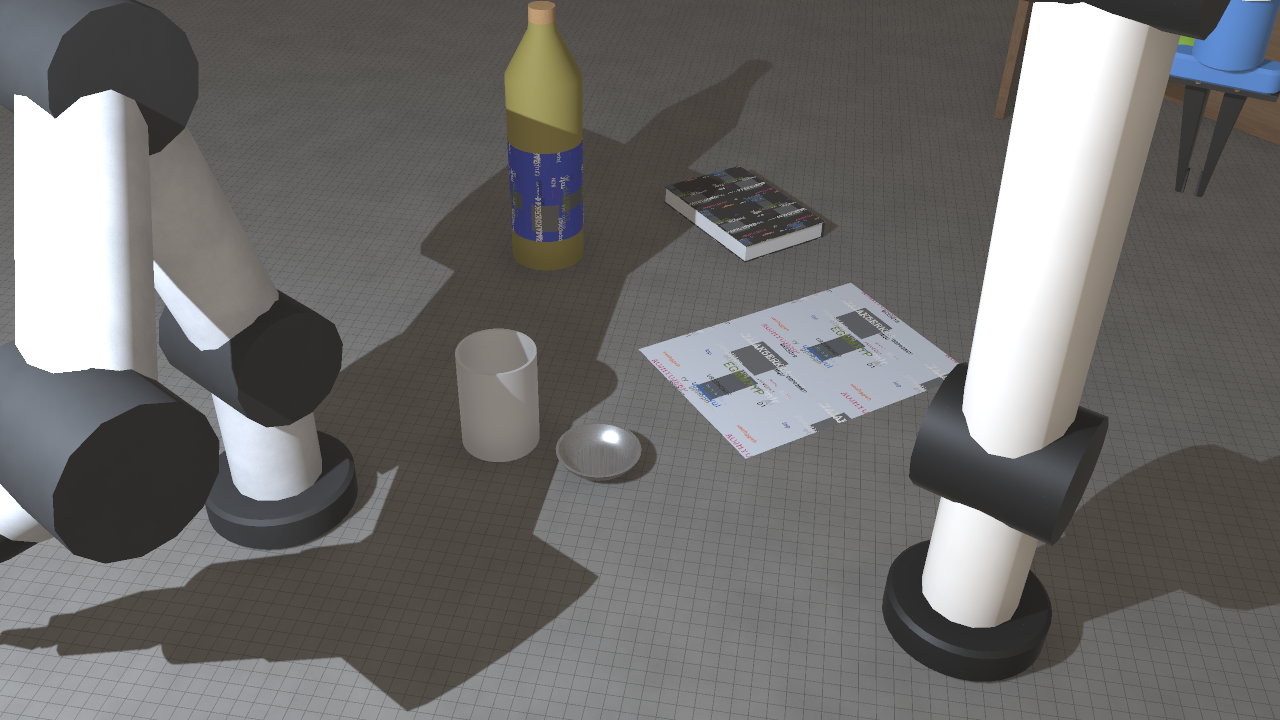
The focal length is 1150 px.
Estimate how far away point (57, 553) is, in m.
1.004
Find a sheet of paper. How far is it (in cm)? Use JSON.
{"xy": [799, 367], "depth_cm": 125.3}
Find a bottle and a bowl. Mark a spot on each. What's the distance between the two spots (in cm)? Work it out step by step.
Bottle: pixel (545, 146), depth: about 130.8 cm
Bowl: pixel (598, 450), depth: about 112.7 cm
Difference in the image plane: about 33.7 cm
Depth difference = 130.8 - 112.7 = 18.1 cm
Distance = sqrt(difference in the image plane^2 + depth difference^2) = sqrt(33.7^2 + 18.1^2) = 38.3 cm
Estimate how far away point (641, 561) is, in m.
1.013
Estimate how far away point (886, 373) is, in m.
1.248
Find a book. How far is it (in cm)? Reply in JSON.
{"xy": [743, 213], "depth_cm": 148.5}
